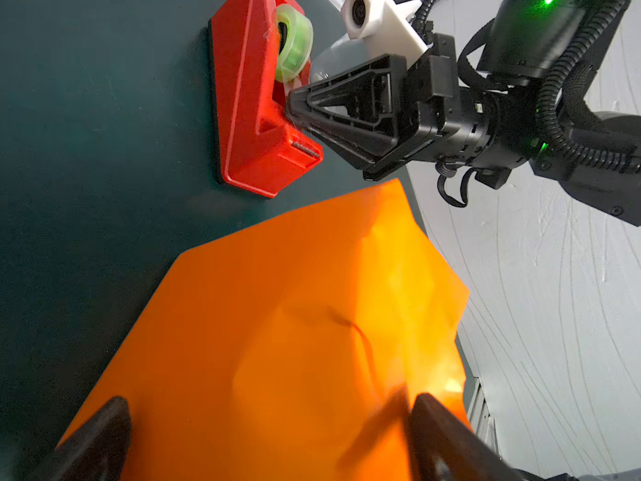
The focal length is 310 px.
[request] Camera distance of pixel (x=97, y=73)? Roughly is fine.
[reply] approx. 0.17m
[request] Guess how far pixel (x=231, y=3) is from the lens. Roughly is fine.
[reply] approx. 0.24m
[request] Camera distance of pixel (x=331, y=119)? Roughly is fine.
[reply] approx. 0.22m
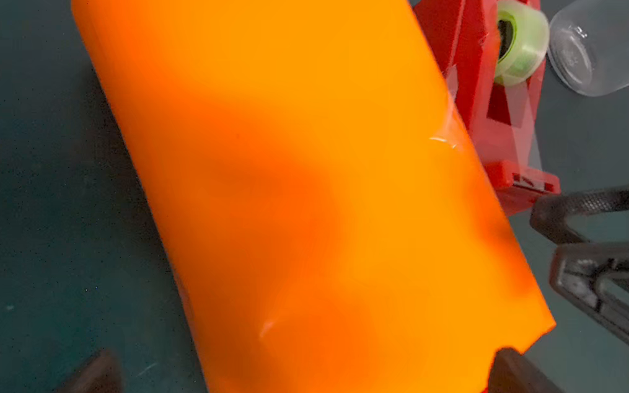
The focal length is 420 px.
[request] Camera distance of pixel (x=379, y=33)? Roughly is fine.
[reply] approx. 0.16m
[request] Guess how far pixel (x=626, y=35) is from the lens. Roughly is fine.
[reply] approx. 0.32m
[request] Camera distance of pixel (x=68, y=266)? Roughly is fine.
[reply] approx. 0.19m
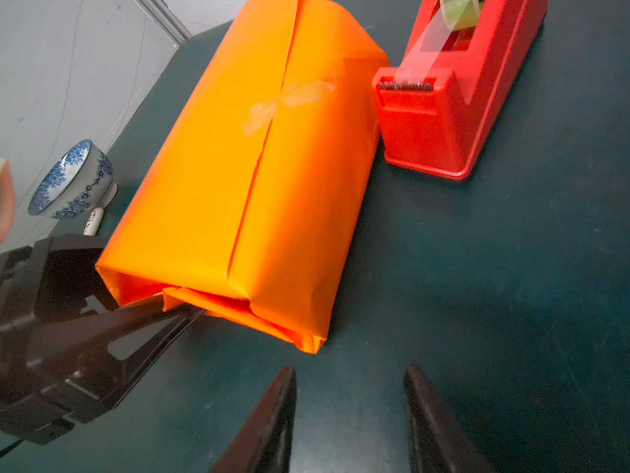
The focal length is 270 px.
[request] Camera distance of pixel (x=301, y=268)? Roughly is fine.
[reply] approx. 0.14m
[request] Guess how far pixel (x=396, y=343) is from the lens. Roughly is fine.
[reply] approx. 0.15m
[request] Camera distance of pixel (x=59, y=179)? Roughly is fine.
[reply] approx. 0.44m
